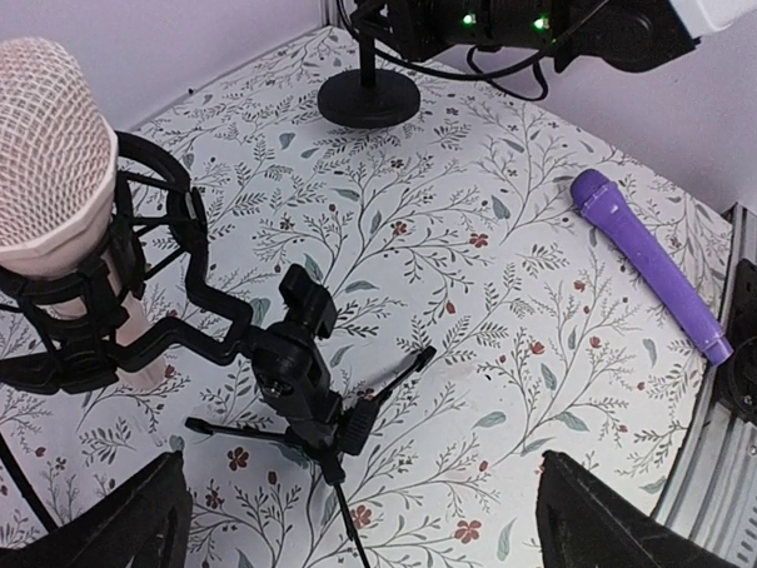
In the frame, is the round stand at [392, 103] to the right or to the left of the purple mic? Return JSON.
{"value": "left"}
Which way across the photo must the purple mic be dragged so that it reaches the tripod stand at [292, 373]? Answer right or left. Return JSON.
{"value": "left"}
which way from the beige microphone is the gripper in the image, left or right? Return JSON.
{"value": "right"}
If the purple mic were slid to the round stand at [392, 103], which way would it move in the image, down or up? Return JSON.
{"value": "up"}
Toward the round stand at [392, 103] in the image: is the tripod stand at [292, 373] moved up or down? Return JSON.
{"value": "up"}
